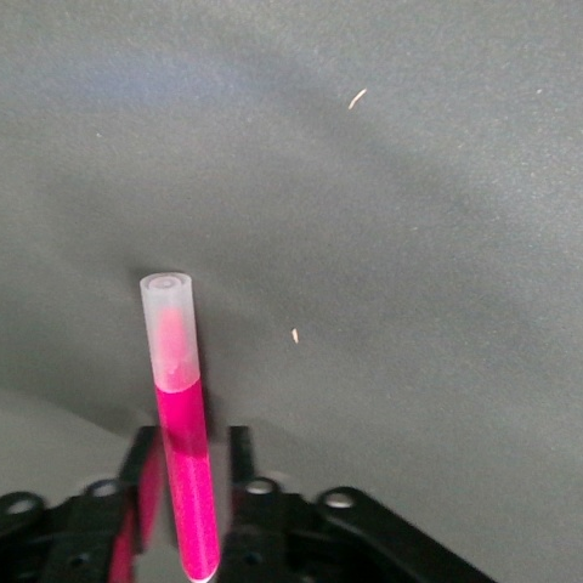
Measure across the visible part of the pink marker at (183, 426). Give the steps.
Real size ≈ 1.4 cm
Endpoints: (163, 429), (204, 425)
Size in pixels = √((204 − 163)² + (429 − 425)²) = 41 px
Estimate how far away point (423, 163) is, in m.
0.128
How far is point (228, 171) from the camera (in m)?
0.134
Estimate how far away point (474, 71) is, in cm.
11.8
